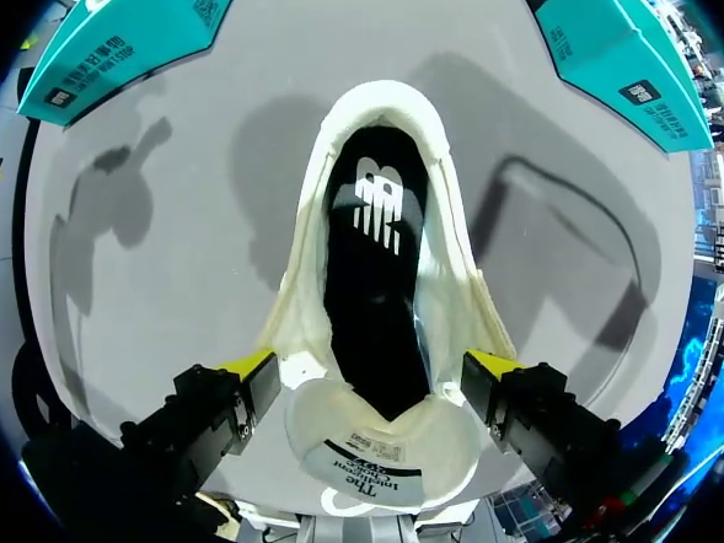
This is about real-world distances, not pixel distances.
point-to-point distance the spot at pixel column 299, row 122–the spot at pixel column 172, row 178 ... 13.4 centimeters
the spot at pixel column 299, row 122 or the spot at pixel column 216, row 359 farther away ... the spot at pixel column 216, row 359
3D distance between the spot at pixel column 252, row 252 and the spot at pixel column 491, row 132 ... 23.3 centimeters
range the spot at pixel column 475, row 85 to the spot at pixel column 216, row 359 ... 35.9 centimeters
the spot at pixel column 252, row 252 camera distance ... 20.1 centimeters
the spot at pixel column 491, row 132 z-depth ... 18.8 centimeters
